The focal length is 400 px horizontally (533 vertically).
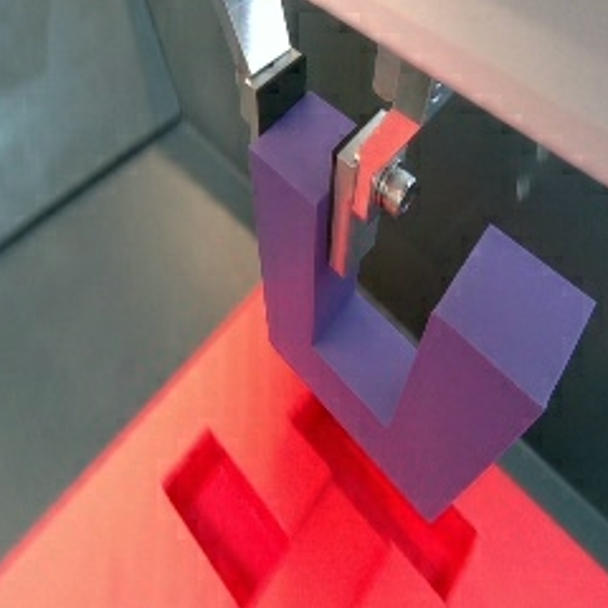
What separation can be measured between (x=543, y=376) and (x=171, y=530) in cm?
17.9

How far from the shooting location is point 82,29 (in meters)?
0.37

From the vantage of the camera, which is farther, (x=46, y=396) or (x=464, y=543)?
(x=46, y=396)

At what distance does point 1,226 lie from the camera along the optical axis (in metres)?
0.34

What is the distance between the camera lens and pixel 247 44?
0.12 meters

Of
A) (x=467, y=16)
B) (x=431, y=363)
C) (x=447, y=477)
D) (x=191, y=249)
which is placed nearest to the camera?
(x=467, y=16)

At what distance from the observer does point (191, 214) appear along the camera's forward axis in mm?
368

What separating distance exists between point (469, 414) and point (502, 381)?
0.02 m

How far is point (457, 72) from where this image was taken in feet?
0.23

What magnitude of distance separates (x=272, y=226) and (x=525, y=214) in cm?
17.1

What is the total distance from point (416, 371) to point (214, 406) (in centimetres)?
13.8

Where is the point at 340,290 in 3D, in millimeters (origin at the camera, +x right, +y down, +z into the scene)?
(16, -5, 179)

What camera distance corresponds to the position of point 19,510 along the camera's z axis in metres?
0.25

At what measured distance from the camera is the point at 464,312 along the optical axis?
10.8cm

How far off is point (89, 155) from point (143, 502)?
0.28 meters

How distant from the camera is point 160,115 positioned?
41.3 centimetres

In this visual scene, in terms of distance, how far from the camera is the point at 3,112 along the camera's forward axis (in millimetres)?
338

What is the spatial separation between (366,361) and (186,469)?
0.381ft

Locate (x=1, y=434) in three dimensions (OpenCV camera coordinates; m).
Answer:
(-0.214, 0.069, 0.271)

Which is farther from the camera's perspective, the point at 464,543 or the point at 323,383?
the point at 464,543

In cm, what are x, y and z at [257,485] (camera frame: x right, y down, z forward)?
(-2.5, 7.3, 21.3)

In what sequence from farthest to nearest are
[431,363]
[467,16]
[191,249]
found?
[191,249]
[431,363]
[467,16]

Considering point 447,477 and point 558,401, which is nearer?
point 447,477
